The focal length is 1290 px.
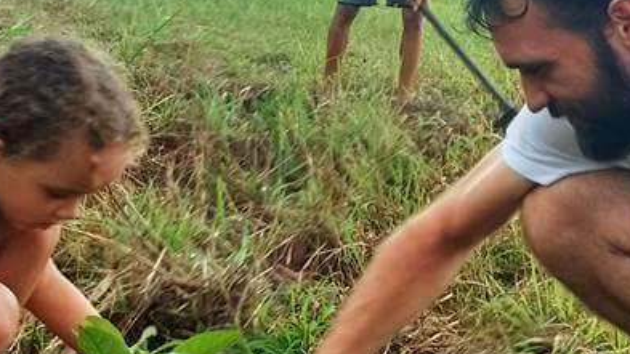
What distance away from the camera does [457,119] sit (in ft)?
13.8

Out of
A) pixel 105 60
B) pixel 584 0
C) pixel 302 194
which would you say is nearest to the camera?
pixel 584 0

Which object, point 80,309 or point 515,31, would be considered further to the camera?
point 80,309

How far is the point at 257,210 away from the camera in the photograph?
10.8 ft

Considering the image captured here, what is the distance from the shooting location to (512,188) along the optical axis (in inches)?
76.8

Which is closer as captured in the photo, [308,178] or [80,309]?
[80,309]

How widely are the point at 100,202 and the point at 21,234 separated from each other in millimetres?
1070

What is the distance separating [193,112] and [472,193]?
211cm

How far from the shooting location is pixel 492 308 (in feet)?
8.72

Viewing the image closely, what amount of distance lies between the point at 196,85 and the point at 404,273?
2.58m

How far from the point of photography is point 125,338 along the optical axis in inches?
102

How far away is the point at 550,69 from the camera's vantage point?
1.73m

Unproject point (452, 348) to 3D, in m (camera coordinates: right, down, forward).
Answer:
(0.26, 0.33, 2.44)

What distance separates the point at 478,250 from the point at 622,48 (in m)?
1.35

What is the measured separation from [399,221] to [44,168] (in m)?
1.51

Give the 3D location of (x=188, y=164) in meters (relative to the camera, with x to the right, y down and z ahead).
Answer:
(-0.34, -0.03, 3.57)

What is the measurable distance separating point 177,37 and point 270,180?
203 cm

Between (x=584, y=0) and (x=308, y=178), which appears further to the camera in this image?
(x=308, y=178)

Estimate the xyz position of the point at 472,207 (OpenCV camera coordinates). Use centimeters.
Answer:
(23, 4, 188)

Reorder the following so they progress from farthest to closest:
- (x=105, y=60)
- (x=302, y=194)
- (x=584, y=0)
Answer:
(x=302, y=194)
(x=105, y=60)
(x=584, y=0)

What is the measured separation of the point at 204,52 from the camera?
5.03 meters

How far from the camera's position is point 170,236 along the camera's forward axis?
285cm

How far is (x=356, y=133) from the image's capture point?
3.78m
